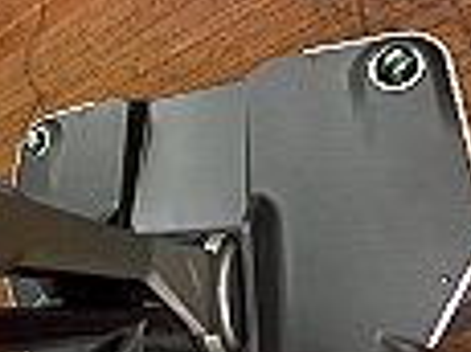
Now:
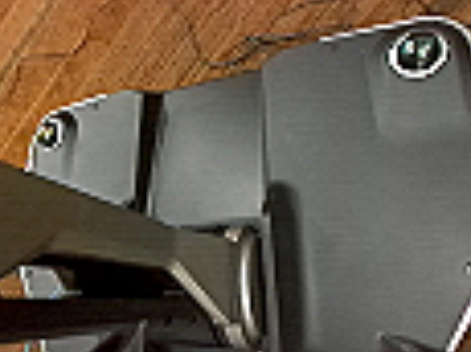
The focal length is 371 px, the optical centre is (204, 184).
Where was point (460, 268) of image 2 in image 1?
[435, 278]
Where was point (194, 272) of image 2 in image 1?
[172, 283]
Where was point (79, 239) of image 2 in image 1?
[51, 250]
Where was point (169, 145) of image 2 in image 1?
[155, 153]
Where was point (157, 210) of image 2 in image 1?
[141, 218]
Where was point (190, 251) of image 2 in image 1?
[168, 263]
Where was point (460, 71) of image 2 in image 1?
[436, 86]
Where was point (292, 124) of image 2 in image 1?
[275, 134]
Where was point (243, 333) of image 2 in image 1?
[222, 342]
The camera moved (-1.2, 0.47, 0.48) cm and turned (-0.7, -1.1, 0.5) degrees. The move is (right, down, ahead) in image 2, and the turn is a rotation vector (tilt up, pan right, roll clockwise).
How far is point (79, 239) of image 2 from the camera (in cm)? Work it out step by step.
In image 1: (51, 250)
Lens distortion: small
Without the rotation = (51, 250) rotated by (0.7, 1.1, -0.5) degrees = (60, 246)
Shift in x = 60 - 79 = -19 px
Pixels from centre = 60 - 204 = -144 px
Depth = (focal length * move right - pixels from centre * move ahead) / shift = (371 * (-1.2) - (-144) * 0.48) / (-19) = (-445.2 - (-69.12)) / (-19) = -376.08 / (-19) = 19.8 cm
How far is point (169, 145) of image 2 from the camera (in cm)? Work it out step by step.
In image 1: (155, 153)
Lens distortion: small
Without the rotation = (155, 153) rotated by (0.7, 1.1, -0.5) degrees = (162, 149)
Shift in x = 162 - 169 = -7 px, too small to triangulate
Estimated depth ≈ 56.1 cm
